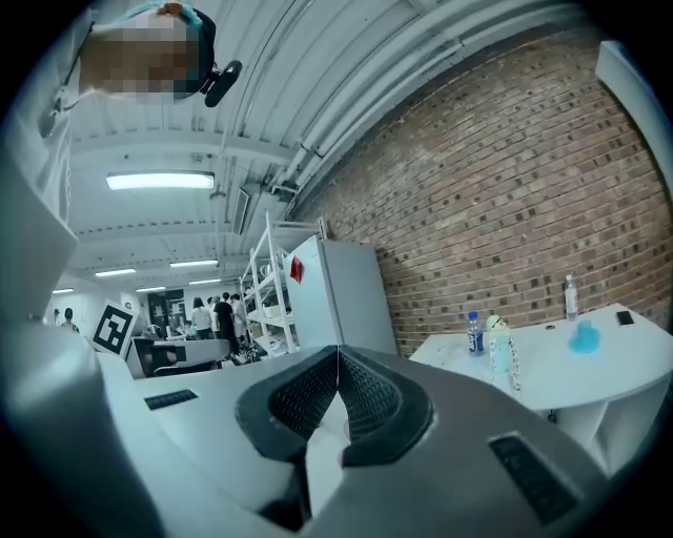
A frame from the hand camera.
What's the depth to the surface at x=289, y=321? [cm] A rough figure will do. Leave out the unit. 123
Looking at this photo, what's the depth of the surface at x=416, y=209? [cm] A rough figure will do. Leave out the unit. 99
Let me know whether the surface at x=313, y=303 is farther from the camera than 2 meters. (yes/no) no
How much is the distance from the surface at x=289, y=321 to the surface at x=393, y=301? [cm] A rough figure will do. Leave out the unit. 85
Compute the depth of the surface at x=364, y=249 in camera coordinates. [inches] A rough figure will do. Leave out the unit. 45
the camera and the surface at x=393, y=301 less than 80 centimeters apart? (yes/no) no
